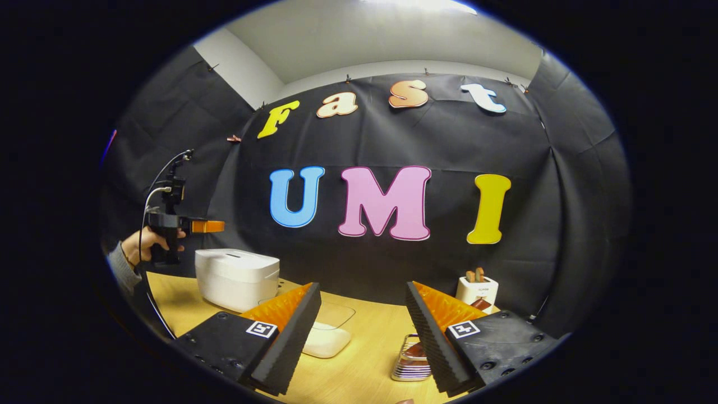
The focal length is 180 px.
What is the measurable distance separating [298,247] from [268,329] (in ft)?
2.54

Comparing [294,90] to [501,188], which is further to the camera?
[294,90]

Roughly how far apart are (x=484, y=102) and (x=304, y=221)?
108.6 centimetres

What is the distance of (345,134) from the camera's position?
2.566 feet

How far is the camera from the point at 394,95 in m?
0.76

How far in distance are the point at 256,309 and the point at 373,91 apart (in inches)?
43.06

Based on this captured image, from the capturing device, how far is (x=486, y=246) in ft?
1.82

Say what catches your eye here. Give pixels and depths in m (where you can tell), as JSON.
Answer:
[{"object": "wire chopstick holder", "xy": [412, 362]}, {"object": "wooden table", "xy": [359, 359]}, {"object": "white rice cooker", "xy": [237, 278], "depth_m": 0.366}, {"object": "white toaster", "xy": [476, 290], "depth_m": 0.419}]

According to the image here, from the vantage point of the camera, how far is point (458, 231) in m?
0.59

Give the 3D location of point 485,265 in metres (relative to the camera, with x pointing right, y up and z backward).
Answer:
(0.486, -0.257, -0.550)

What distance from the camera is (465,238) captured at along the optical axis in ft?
1.92

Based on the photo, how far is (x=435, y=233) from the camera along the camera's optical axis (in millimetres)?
618

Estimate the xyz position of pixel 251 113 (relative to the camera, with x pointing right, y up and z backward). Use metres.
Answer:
(-0.867, 0.834, -1.028)

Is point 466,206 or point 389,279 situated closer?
point 466,206

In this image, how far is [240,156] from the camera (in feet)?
3.15

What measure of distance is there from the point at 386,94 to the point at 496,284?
1074 millimetres

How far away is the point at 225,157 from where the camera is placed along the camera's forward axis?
2.995 ft

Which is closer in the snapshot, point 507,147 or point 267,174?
point 507,147
